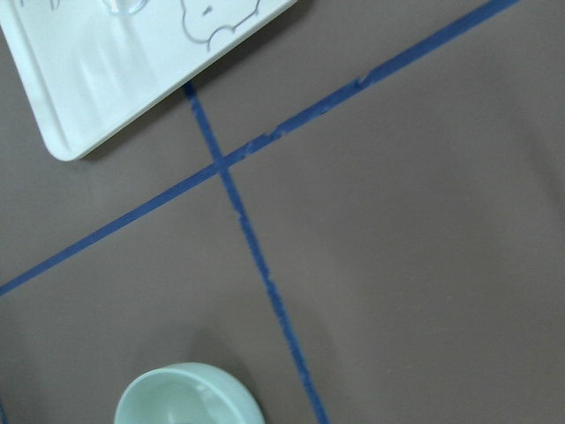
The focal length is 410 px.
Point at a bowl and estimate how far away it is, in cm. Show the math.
Position in the image: (189, 398)
Edges: (124, 393), (250, 393)
Size in pixels = 250 − 124 = 126 px
Physical size ≈ 10.7 cm
Distance from the camera = focal length × physical size ÷ size in pixels = 410 × 10.7 ÷ 126 = 34.8 cm
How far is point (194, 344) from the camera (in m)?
0.37
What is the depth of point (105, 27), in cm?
38.2
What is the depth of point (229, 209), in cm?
34.8
